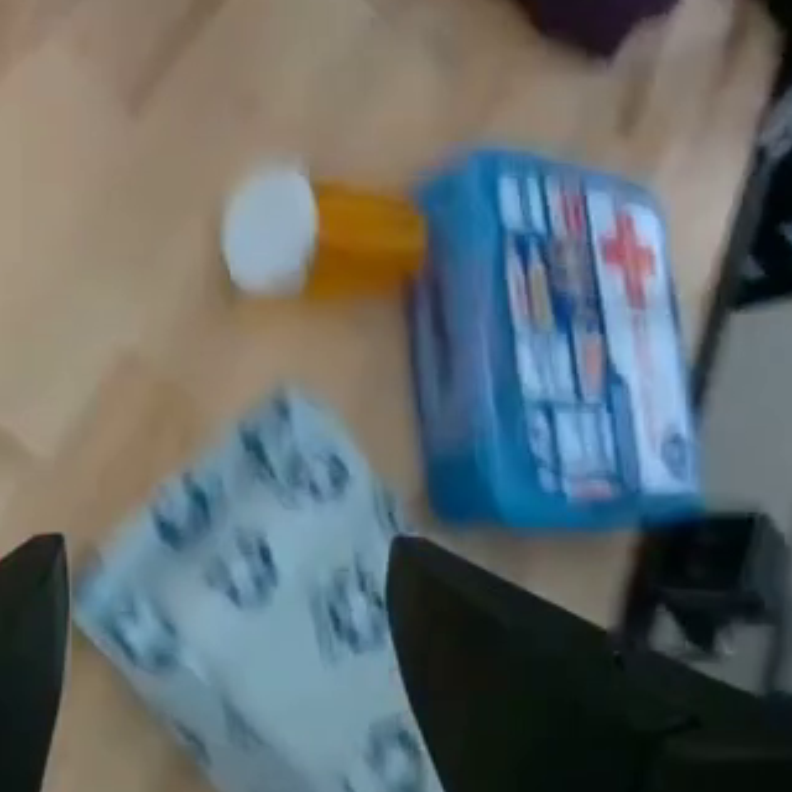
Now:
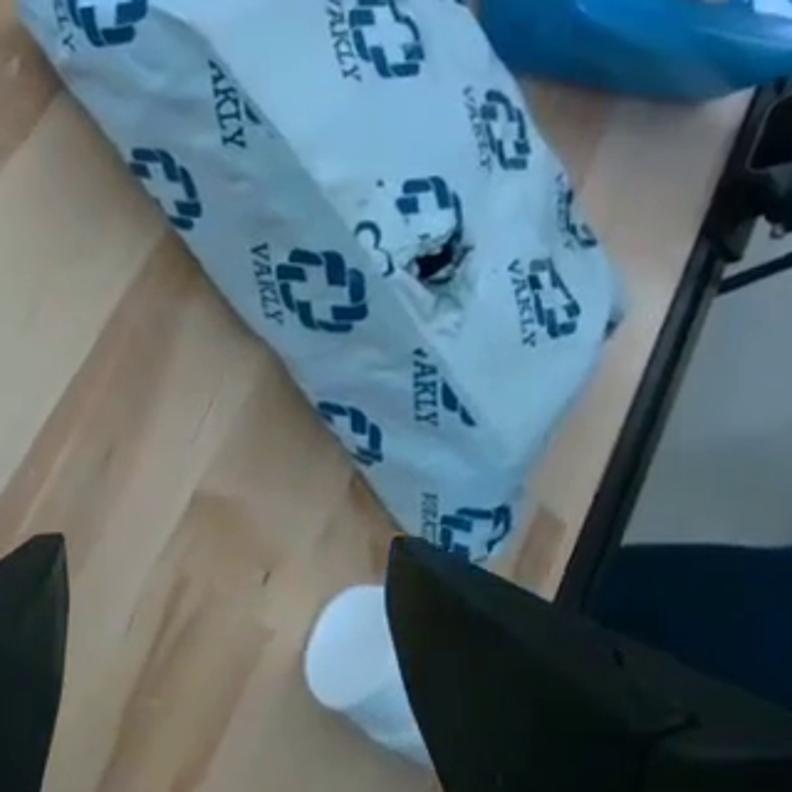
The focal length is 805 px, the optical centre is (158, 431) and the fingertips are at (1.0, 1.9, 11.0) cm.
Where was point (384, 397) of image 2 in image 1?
out of view
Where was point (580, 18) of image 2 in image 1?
[505, 523]
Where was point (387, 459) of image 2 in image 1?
out of view
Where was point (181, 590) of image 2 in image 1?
out of view
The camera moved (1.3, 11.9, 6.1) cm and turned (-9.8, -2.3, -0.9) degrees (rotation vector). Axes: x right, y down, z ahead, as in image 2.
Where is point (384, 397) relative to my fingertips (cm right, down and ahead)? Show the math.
In image 1: out of view, so can't triangulate
Depth by eye ≈ 22.2 cm
Right of the camera = (x - centre x) · depth / focal length = (384 - 158) · 22.2 / 805 = 6.2 cm
Down from the camera = (y - centre y) · depth / focal length = (397 - 431) · 22.2 / 805 = -0.9 cm
From the fingertips = (right, down, depth) - fingertips = (6.2, -0.9, 22.2) - (1.0, 1.9, 11.0) = (5.2, -2.8, 11.2) cm
Between the fingers? no
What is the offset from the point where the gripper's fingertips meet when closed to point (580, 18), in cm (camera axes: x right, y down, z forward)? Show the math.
In image 1: (505, 523)
Lens distortion: small
Corrected for the turn = (505, 523) rotated by (9.8, 2.3, 0.9) degrees = (542, 391)
Parallax in y = 391 - 18 = 373 px
Pixels from centre = 391 - 431 = -40 px
Depth = (focal length · move down - pixels from centre · move ahead) / parallax = (805 · 11.9 - (-40) · 6.1) / 373 = (9579.5 - (-244)) / 373 = 9823.5 / 373 = 26.3 cm
Right of the camera ≈ 14.0 cm
Down from the camera ≈ -13.7 cm
From the fingertips = (right, down, depth) - fingertips = (14.0, -13.7, 26.3) - (1.0, 1.9, 11.0) = (13.0, -15.6, 15.3) cm
Between the fingers? no
